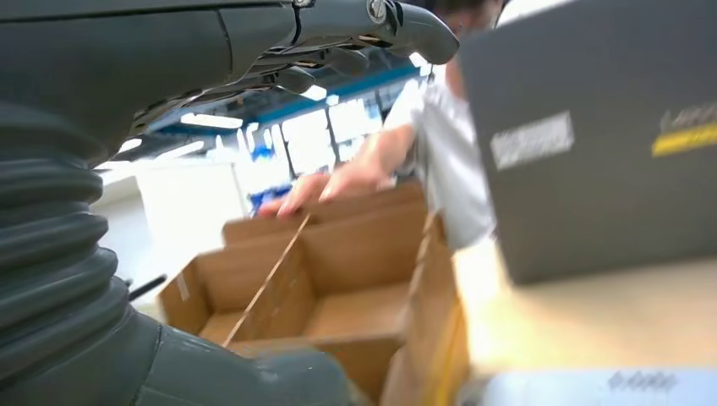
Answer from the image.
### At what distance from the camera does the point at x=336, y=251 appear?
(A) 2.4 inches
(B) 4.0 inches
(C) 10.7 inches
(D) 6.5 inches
C

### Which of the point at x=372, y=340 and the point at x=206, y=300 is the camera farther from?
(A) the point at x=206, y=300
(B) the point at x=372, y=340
A

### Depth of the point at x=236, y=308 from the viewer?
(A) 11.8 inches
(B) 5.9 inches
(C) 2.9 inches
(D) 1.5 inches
A

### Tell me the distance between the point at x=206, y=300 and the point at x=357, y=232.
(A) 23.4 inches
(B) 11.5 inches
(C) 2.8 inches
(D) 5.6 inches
D

